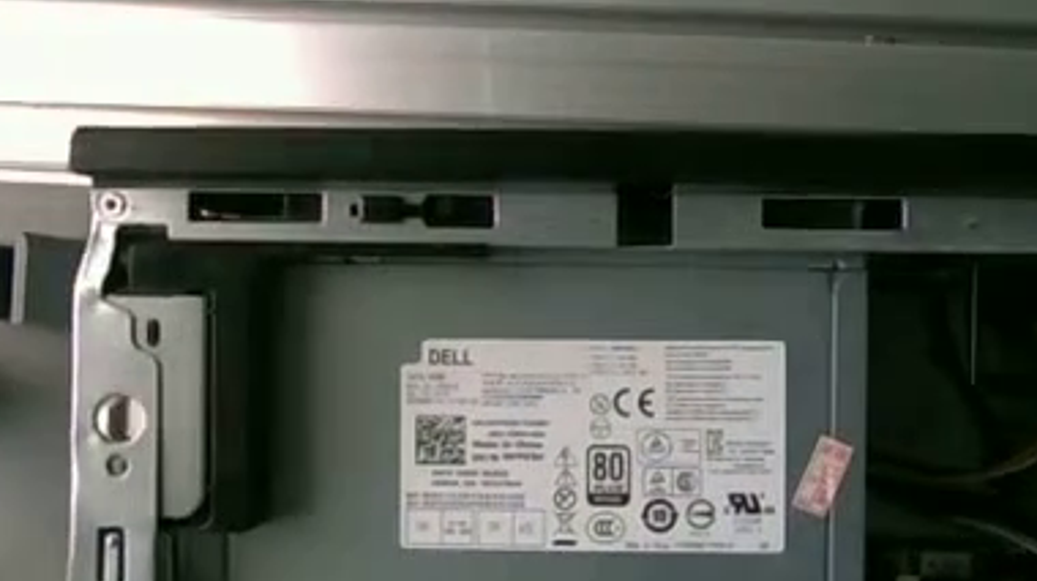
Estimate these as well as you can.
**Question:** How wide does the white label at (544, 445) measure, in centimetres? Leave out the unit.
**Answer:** 4.2

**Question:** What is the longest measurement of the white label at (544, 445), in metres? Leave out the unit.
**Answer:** 0.077

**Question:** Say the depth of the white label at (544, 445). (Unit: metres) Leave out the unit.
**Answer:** 0.218

